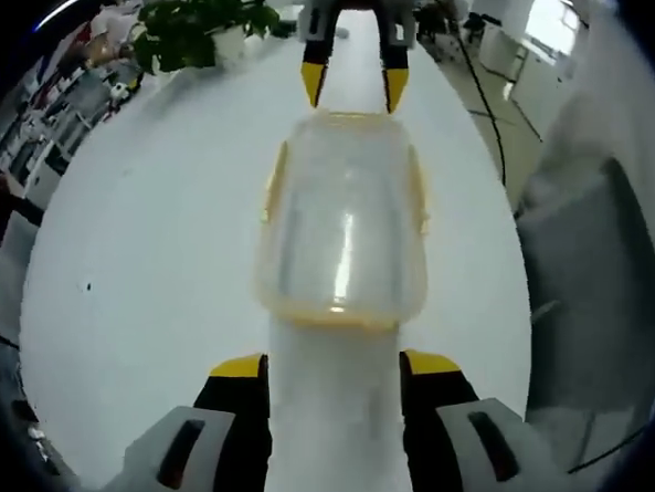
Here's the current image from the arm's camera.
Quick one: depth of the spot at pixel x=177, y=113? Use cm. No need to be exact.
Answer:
36 cm
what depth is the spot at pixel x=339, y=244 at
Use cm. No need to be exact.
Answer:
23 cm
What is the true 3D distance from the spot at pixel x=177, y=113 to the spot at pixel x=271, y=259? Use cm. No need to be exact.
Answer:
42 cm
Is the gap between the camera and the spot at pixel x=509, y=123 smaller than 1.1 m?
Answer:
no
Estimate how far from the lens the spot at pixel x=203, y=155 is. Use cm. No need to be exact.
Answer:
29 cm
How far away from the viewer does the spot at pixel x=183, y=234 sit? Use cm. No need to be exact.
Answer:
24 cm
